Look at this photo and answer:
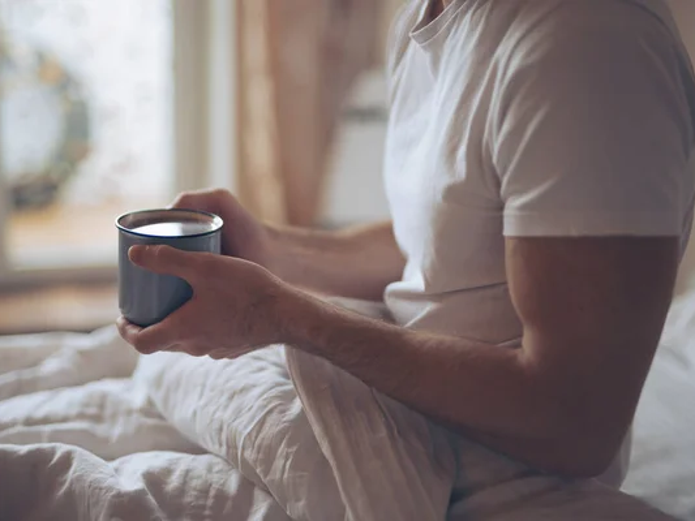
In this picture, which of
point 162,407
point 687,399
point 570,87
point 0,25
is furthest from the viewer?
point 0,25

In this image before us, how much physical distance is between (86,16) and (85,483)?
1964mm

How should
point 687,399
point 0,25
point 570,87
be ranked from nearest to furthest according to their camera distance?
point 570,87 < point 687,399 < point 0,25

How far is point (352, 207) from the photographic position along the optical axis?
2.69 meters

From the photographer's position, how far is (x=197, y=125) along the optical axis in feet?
8.78

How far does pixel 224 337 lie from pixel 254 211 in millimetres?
1679

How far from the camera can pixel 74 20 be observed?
99.1 inches

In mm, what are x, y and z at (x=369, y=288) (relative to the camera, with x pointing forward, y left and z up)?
(1241, -31, -39)

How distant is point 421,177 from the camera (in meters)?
0.95

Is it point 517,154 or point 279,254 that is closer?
point 517,154

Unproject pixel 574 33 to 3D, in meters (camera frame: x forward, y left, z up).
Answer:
(0.78, -0.20, 0.20)

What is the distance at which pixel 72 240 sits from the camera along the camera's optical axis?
8.93 ft

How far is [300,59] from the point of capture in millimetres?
2427

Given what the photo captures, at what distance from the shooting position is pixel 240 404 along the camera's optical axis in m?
0.92

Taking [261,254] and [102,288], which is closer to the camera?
[261,254]

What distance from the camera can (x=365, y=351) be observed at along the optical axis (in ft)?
2.80

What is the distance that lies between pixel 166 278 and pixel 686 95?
498 millimetres

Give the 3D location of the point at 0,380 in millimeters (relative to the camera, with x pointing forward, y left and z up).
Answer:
(1087, 422, -147)

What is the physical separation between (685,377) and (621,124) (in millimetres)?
817

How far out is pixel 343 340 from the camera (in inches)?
33.5

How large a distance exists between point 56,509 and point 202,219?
1.02ft

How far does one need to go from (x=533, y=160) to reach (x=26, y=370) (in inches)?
27.7

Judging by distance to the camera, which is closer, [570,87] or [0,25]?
[570,87]
